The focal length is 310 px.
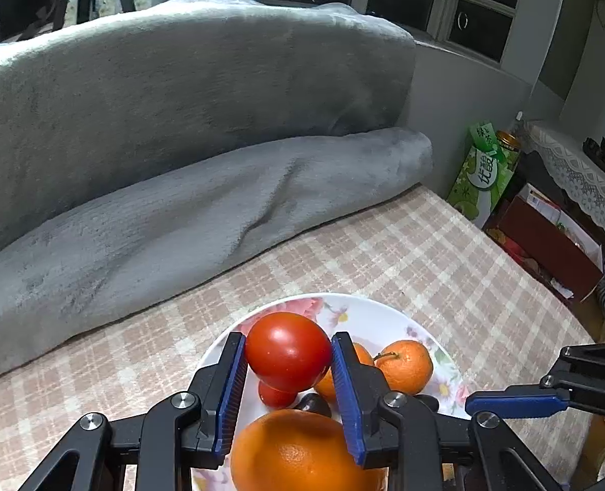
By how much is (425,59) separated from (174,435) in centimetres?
45.7

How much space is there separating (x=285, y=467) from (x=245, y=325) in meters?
0.10

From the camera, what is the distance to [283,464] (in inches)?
4.14

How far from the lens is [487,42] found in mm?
1274

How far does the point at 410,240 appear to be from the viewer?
32.1 cm

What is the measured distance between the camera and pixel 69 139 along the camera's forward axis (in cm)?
15.4

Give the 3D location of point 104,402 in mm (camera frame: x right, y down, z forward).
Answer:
(-132, 104, 159)

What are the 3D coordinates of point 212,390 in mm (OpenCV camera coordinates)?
(-26, 42, 81)

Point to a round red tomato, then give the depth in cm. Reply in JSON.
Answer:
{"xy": [287, 351], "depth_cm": 10.1}

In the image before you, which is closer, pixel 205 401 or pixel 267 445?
pixel 205 401

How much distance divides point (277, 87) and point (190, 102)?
7.7cm

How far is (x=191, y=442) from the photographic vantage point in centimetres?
6.3

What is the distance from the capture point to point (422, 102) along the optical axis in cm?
40.1

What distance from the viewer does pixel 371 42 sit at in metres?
0.26

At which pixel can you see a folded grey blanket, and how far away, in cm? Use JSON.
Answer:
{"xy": [153, 229], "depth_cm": 21.0}

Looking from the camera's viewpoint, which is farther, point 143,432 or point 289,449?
point 289,449

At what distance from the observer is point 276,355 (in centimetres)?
10.0

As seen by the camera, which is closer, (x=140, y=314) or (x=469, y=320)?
(x=140, y=314)

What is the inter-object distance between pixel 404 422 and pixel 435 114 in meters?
0.50
